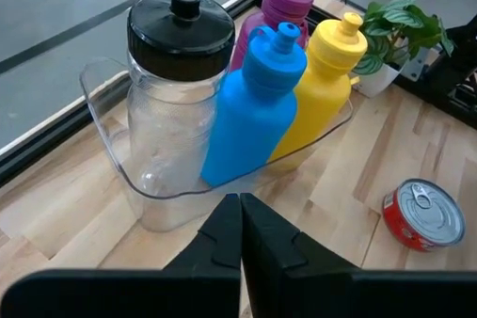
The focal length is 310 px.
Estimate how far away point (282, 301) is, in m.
0.061
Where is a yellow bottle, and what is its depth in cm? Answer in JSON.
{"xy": [336, 50], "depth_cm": 25.3}
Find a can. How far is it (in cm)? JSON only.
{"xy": [423, 218], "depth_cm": 35.4}
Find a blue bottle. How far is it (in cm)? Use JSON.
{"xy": [257, 98], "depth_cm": 24.8}
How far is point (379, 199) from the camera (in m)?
0.395
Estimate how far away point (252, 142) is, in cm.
27.2
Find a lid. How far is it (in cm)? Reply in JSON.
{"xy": [182, 25], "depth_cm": 17.5}
